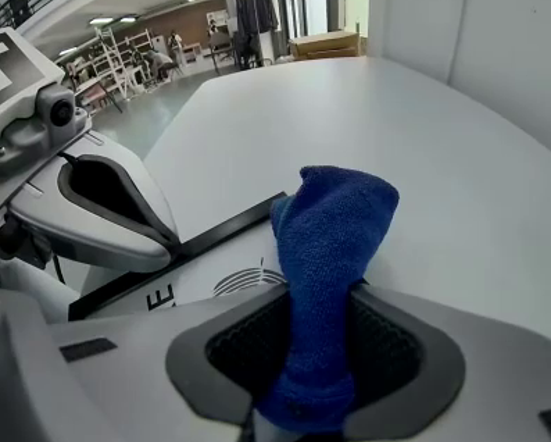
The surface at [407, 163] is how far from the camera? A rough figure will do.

7 inches

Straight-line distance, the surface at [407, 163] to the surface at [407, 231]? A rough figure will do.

3 inches

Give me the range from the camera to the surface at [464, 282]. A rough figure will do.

4 inches

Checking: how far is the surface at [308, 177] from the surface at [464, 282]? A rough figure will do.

5 inches

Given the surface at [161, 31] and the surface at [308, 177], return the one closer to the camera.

The surface at [308, 177]

